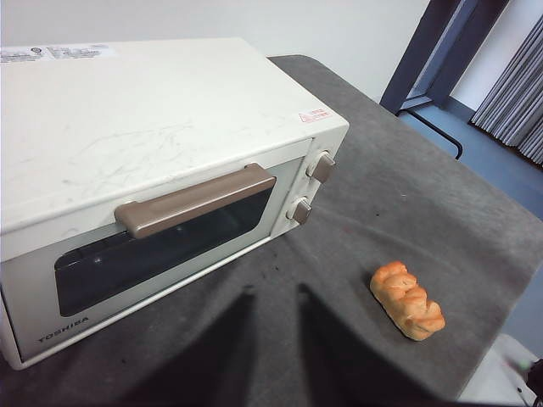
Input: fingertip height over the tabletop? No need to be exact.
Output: 30 centimetres
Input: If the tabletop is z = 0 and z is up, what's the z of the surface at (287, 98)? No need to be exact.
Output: 21 centimetres
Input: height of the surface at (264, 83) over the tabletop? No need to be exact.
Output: 21 centimetres
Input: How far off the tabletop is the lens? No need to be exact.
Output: 40 centimetres
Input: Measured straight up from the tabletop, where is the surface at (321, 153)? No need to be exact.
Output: 17 centimetres
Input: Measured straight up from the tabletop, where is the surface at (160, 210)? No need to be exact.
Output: 20 centimetres
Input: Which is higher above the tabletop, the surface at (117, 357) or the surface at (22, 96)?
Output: the surface at (22, 96)
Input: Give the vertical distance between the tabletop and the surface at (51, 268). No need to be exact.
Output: 15 centimetres
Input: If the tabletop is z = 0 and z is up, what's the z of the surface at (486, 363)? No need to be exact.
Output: 0 centimetres
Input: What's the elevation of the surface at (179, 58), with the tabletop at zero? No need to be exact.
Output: 21 centimetres
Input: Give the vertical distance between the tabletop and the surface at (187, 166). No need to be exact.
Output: 21 centimetres
